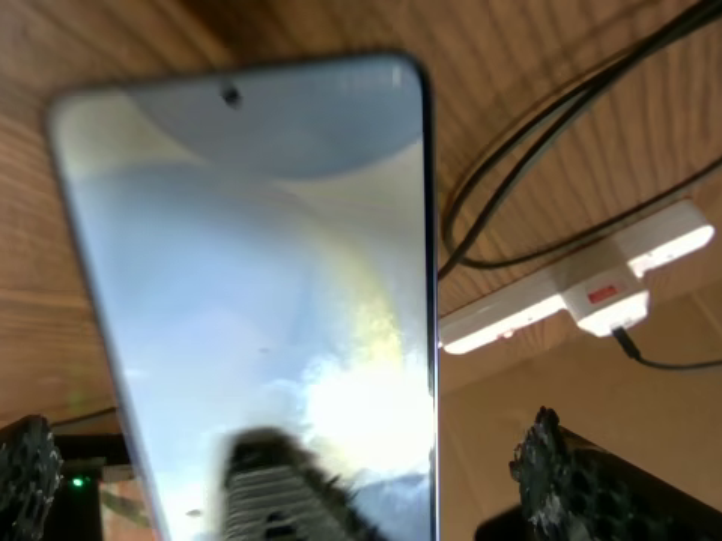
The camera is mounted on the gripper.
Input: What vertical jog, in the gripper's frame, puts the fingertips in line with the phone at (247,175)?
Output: 4.8 centimetres up.
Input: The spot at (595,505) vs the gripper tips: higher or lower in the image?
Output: Lower.
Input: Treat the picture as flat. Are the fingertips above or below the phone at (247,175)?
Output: Below.
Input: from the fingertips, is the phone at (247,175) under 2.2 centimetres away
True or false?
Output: False.
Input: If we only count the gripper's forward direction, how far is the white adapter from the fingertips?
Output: 23.8 centimetres.
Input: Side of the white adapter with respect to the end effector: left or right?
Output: Right.
